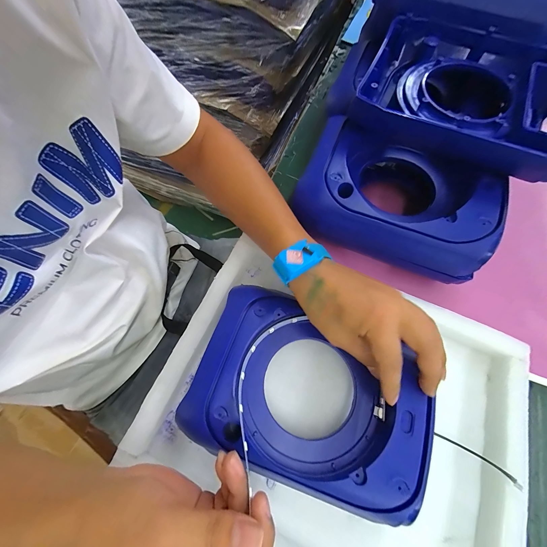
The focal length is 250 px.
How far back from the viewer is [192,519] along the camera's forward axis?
15.7cm

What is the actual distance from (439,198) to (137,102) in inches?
14.06

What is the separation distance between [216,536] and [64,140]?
0.320 metres

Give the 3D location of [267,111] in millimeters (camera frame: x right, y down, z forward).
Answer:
(-18, -499, 774)

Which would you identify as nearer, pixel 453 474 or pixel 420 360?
pixel 420 360

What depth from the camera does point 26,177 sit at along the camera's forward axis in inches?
8.05

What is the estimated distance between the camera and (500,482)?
0.768 ft

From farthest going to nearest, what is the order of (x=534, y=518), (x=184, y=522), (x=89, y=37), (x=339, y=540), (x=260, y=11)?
(x=260, y=11) → (x=534, y=518) → (x=339, y=540) → (x=89, y=37) → (x=184, y=522)

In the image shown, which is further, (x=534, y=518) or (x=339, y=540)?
(x=534, y=518)

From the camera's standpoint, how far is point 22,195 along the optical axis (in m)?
0.205

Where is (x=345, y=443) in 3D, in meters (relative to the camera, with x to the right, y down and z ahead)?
(0.069, 0.163, 0.241)

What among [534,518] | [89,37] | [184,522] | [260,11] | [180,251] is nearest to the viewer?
[184,522]

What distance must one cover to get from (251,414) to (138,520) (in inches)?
4.32

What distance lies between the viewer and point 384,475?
21.0cm

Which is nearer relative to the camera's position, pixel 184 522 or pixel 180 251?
pixel 184 522

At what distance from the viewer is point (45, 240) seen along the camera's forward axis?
0.238 metres

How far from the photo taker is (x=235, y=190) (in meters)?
0.298

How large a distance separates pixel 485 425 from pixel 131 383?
46.6cm

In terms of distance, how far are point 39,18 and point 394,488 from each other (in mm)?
433

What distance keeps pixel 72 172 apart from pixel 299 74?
0.765 metres

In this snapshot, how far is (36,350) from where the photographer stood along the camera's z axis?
0.282 m

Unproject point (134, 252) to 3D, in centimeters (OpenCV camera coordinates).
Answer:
(-18.0, -2.8, 32.5)

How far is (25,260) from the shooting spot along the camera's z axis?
0.760ft
